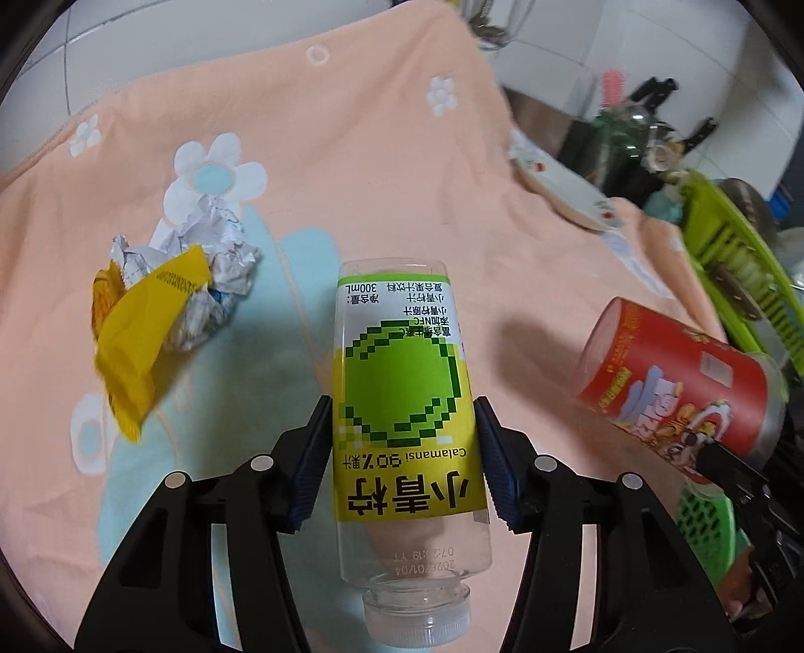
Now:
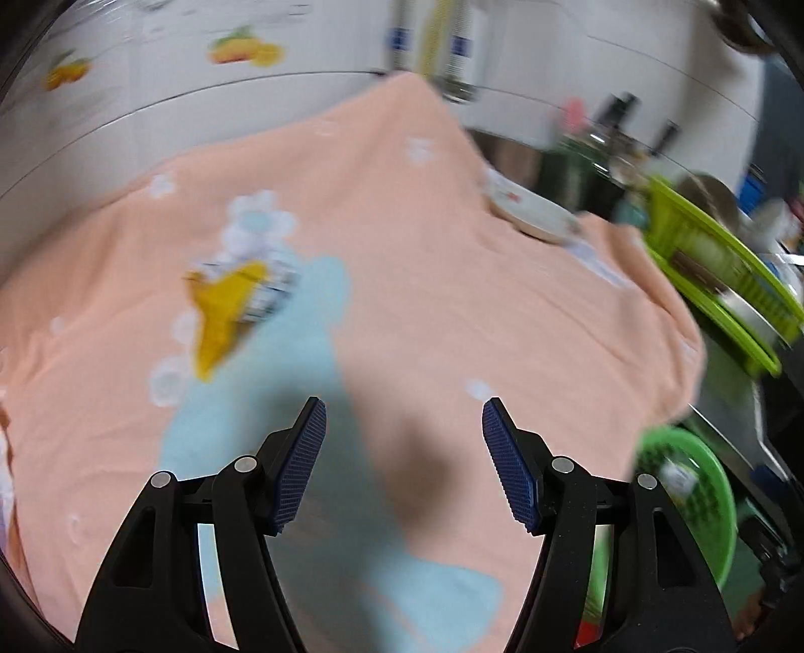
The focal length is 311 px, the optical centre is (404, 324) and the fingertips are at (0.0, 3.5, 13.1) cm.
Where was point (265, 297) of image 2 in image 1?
[202, 313]
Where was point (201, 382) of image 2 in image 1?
[128, 440]
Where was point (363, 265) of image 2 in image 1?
[361, 246]
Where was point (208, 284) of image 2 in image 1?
[122, 286]
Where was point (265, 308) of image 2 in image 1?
[202, 329]
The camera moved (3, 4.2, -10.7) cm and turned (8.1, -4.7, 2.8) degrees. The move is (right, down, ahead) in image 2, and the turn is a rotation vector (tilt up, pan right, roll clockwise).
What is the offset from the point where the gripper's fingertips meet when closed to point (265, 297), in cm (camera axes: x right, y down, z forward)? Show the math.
In image 1: (202, 313)
Lens distortion: large, but it has little effect on this depth
Corrected for the turn = (202, 313) rotated by (-8.1, 4.7, -2.8) degrees = (236, 365)
Parallax in y = 365 − 297 = 68 px
Pixels from centre = 365 − 324 = 41 px
Depth = (focal length × move down − pixels from centre × move ahead) / parallax = (311 × 4.2 − 41 × (-10.7)) / 68 = (1306.2 − (-438.7)) / 68 = 1744.9 / 68 = 25.7 cm
Right of the camera ≈ -12.4 cm
Down from the camera ≈ -2.4 cm
Offset = (right, down, depth) − fingertips = (-12.4, -2.4, 25.7) − (0.0, 3.5, 13.1) = (-12.4, -5.9, 12.6) cm
Would the fingertips close on that exact spot? no
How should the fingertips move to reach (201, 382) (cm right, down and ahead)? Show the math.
In image 1: (128, 440)
Lens distortion: too large to triangulate
Depth ≈ 22.3 cm
Right of the camera ≈ -17.5 cm
Down from the camera ≈ 5.0 cm
Offset = (right, down, depth) − fingertips = (-17.5, 5.0, 22.3) − (0.0, 3.5, 13.1) = (-17.5, 1.5, 9.2) cm
Would the fingertips close on that exact spot? no
